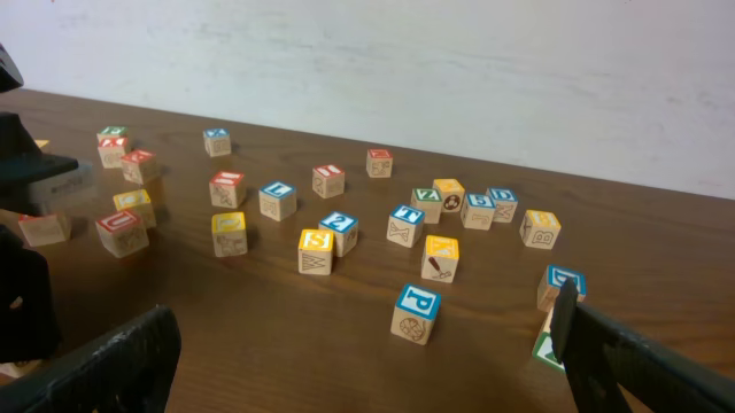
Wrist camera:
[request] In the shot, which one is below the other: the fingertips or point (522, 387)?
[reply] point (522, 387)
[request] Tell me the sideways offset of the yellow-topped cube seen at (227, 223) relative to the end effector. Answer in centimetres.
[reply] left by 13.1
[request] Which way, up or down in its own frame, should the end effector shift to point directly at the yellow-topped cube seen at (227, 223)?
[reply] down
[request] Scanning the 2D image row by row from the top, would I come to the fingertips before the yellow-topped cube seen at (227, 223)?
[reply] no
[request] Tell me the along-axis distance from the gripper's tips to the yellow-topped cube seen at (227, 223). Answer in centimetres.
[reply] 24.2
